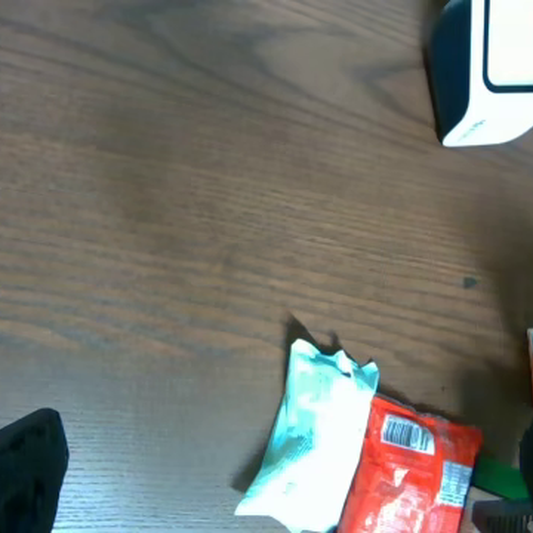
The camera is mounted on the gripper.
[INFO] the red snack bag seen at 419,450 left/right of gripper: right
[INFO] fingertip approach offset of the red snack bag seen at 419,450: 7.6 in
